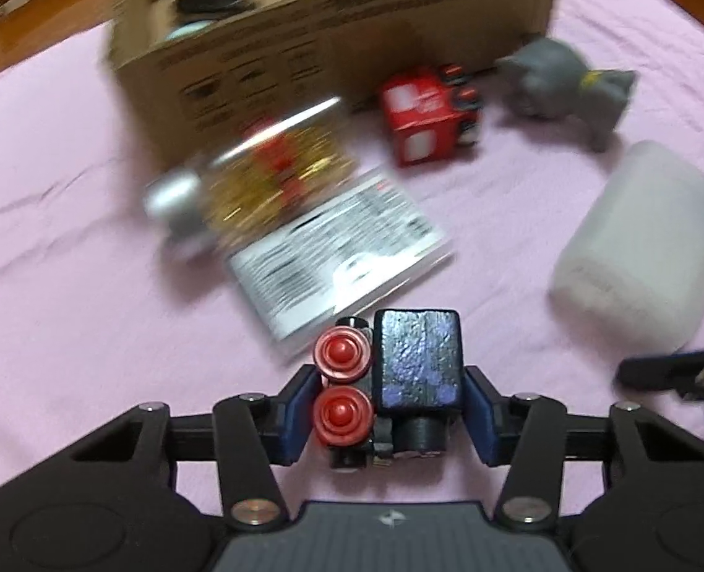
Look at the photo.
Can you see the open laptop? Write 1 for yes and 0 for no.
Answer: 0
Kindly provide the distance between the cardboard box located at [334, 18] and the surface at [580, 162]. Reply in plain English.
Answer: The straight-line distance between the cardboard box located at [334, 18] and the surface at [580, 162] is 14.5 cm.
